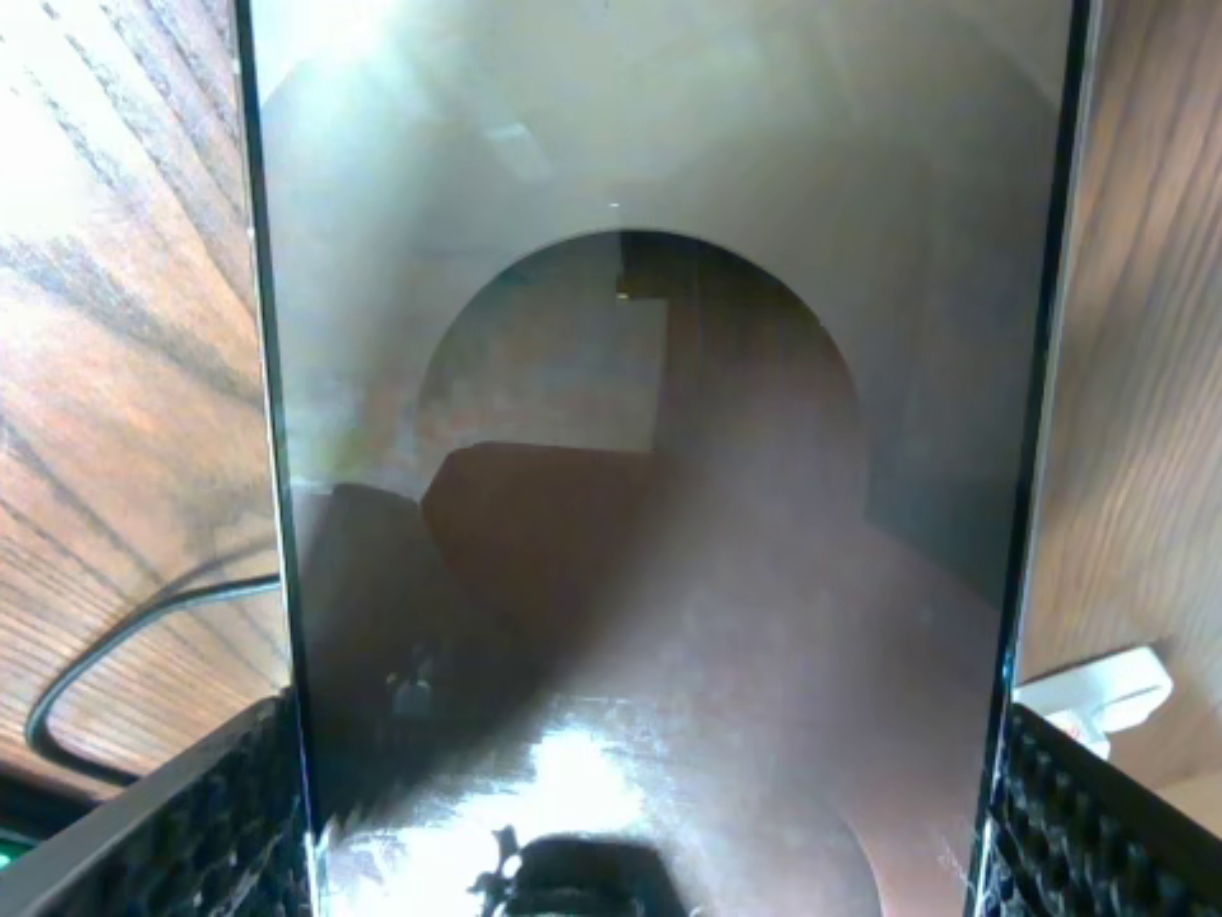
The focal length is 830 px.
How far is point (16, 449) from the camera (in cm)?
21.5
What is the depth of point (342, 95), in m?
0.07
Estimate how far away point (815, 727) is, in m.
0.08
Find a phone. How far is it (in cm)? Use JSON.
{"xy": [660, 227], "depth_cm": 7.3}
